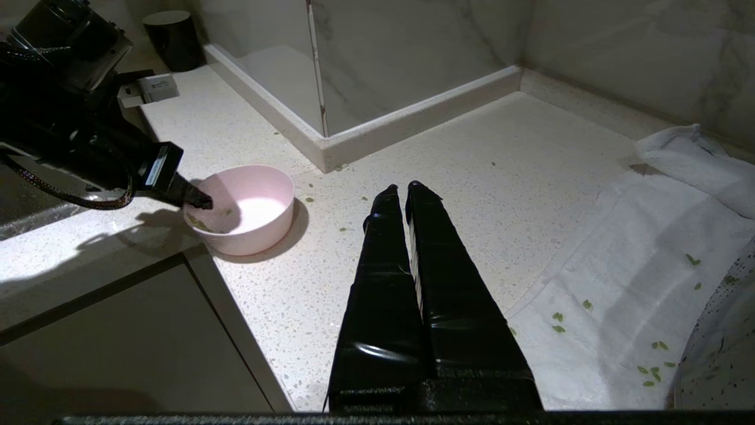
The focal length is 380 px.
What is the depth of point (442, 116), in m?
0.607
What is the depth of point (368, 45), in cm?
47.4
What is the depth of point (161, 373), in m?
0.597
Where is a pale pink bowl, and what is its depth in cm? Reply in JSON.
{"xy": [261, 180], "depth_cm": 47.3}
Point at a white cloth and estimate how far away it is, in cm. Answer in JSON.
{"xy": [622, 267], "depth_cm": 38.9}
